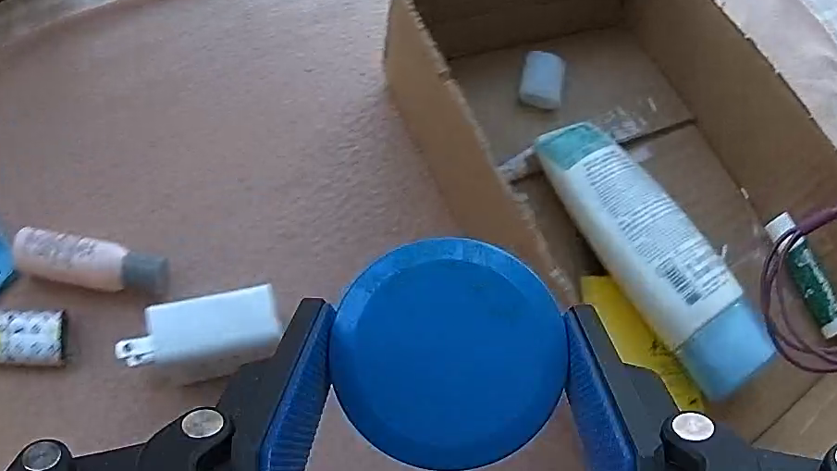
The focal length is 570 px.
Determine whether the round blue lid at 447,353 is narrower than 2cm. No.
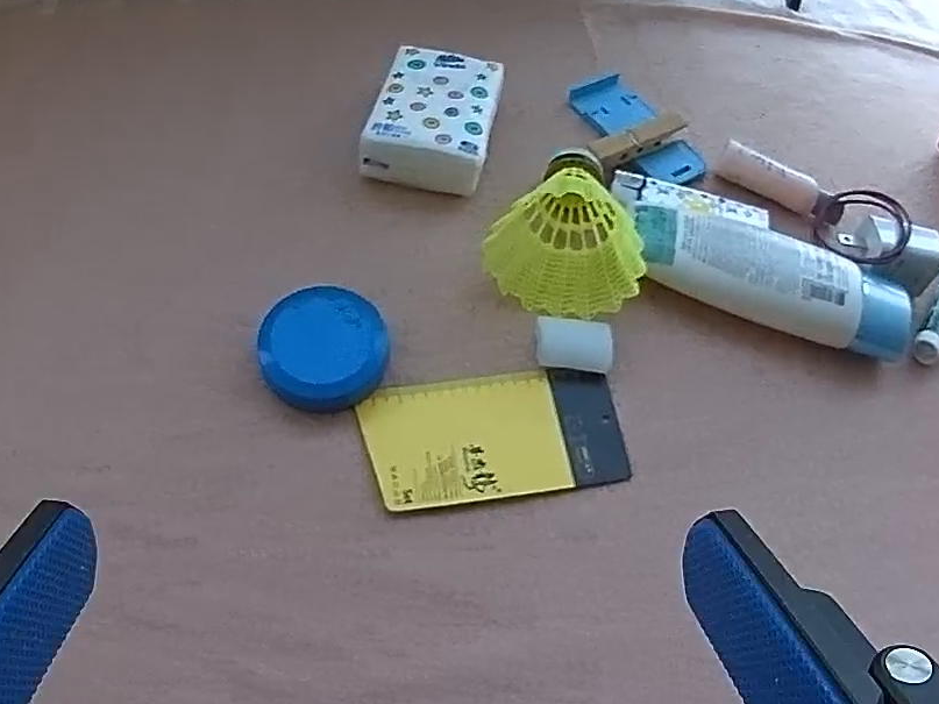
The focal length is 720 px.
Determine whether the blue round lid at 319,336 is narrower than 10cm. Yes.
